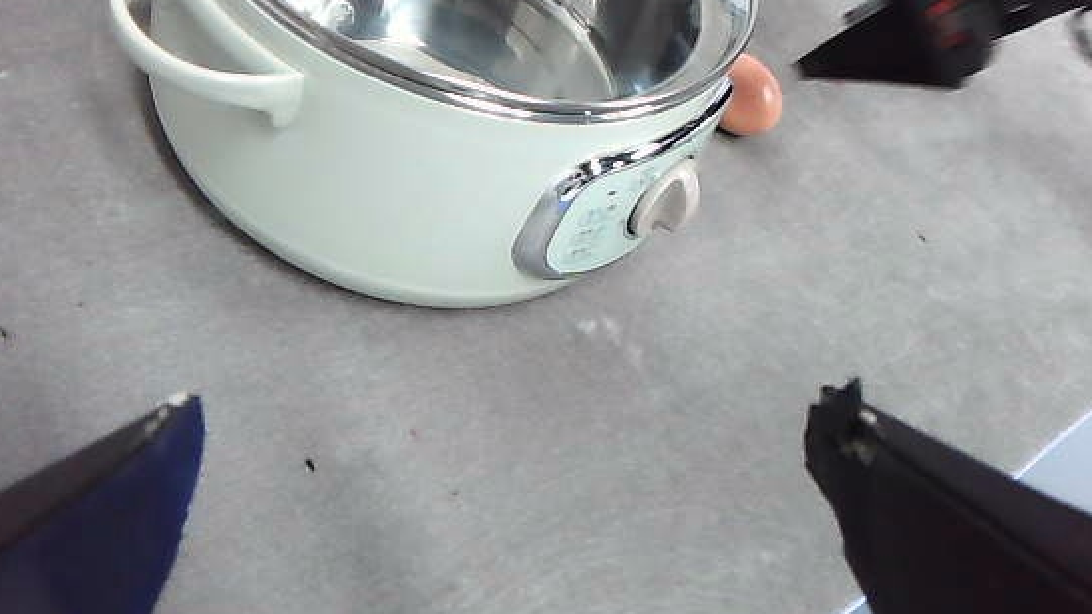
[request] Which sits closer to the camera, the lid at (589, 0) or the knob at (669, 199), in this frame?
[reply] the knob
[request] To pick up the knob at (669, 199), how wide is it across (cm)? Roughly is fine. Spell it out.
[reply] three centimetres
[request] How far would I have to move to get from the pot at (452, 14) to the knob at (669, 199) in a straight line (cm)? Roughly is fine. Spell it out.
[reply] eighteen centimetres
